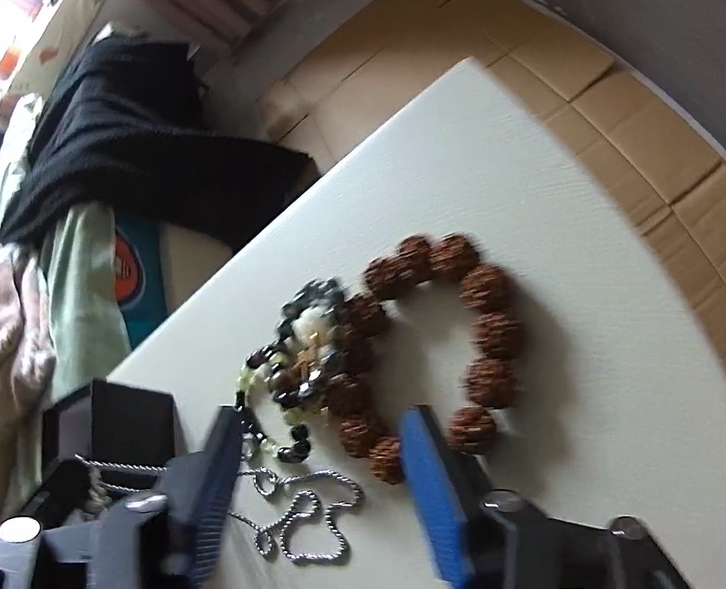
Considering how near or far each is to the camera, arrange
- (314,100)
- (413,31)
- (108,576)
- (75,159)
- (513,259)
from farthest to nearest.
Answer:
(314,100) > (413,31) > (75,159) > (513,259) > (108,576)

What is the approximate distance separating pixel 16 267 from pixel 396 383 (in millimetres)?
625

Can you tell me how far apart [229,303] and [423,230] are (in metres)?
0.127

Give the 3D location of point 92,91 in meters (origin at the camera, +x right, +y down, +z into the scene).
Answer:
(-0.567, -0.447, 0.742)

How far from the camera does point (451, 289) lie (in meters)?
0.174

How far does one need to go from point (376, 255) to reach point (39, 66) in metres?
1.642

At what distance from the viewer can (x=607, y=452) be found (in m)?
0.122

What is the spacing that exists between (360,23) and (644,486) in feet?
3.835

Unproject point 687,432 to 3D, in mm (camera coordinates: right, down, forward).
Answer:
(105, 42, 107)

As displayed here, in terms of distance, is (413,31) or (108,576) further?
(413,31)

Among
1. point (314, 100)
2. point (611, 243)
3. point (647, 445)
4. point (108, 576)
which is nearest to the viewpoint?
point (108, 576)

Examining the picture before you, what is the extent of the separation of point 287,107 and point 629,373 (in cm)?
109.0

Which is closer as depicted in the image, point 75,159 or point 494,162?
point 494,162

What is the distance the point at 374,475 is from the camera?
6.69 inches

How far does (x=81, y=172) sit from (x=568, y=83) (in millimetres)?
802

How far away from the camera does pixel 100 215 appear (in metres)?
0.565

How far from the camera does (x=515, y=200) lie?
0.166 meters

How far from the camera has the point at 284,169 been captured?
2.907ft

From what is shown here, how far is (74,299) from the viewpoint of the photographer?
456 mm

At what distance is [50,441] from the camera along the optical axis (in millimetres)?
251

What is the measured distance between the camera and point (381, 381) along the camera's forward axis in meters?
0.180

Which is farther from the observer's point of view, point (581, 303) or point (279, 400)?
point (279, 400)

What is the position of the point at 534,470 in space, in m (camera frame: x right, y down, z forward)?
(0.060, 0.059, 0.135)
